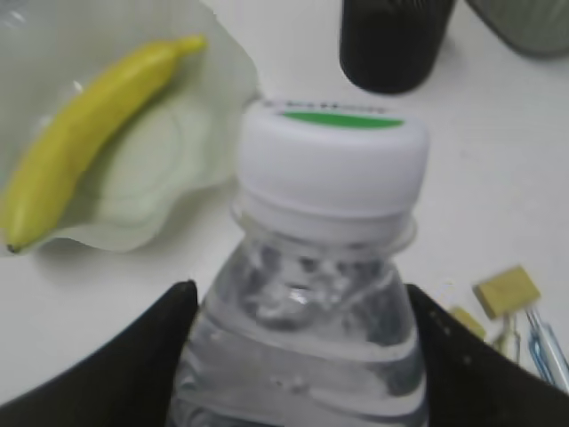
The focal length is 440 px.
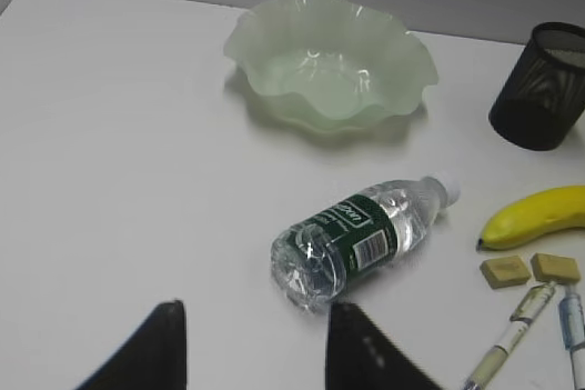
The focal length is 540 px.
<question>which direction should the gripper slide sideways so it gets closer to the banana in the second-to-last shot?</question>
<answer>Left</answer>
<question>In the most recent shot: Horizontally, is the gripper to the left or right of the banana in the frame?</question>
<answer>Left</answer>
